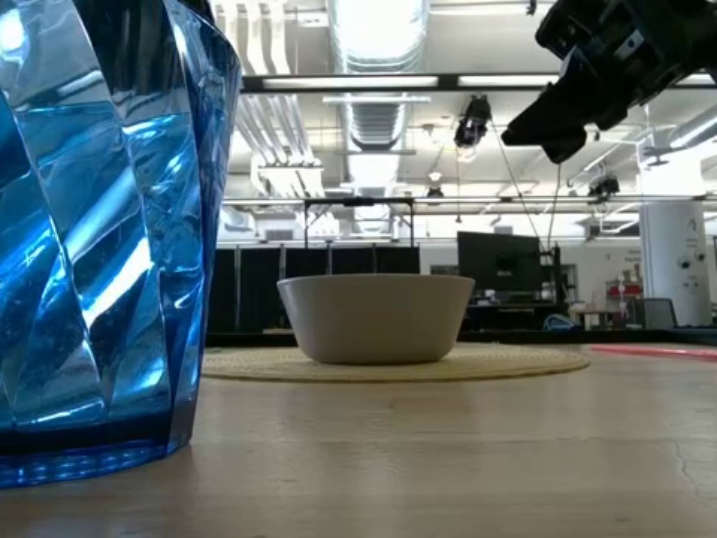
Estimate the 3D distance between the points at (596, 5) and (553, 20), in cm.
3.9
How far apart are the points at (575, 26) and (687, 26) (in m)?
0.088
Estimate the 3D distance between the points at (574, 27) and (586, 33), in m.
0.011
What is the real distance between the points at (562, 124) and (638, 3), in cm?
9.3
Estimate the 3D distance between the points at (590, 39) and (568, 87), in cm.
5.6
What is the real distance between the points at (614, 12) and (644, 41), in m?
0.029
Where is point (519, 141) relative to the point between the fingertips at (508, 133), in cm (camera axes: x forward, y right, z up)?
0.8, 1.1, -0.4
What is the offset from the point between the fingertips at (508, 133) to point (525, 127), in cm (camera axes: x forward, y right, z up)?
-1.3, 0.9, 0.1
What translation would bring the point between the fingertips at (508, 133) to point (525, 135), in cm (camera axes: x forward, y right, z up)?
0.9, 1.7, 0.1
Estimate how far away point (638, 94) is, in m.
0.390
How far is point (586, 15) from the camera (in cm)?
40.1
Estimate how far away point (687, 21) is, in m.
0.400
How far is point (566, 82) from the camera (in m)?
0.386
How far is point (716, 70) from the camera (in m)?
0.432
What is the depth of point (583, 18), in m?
0.400
